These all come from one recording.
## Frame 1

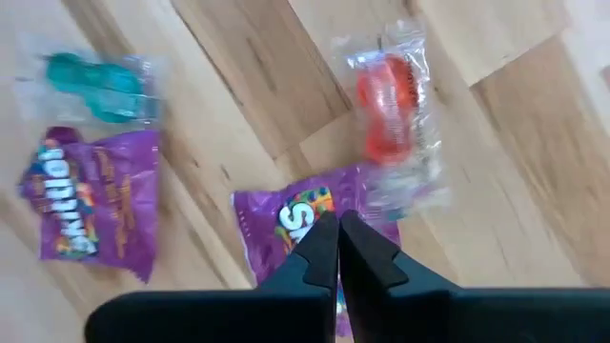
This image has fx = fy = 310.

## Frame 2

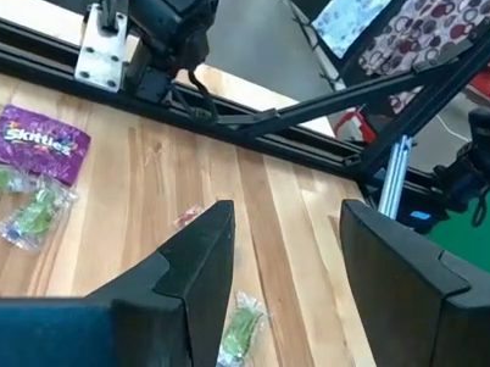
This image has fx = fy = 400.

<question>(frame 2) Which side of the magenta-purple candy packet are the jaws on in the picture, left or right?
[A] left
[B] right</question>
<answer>B</answer>
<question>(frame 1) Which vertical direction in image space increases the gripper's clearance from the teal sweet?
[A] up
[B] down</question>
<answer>B</answer>
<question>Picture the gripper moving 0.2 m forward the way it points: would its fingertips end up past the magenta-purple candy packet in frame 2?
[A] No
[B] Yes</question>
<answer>A</answer>
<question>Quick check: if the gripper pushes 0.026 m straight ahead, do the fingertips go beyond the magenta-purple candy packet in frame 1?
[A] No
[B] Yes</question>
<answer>A</answer>
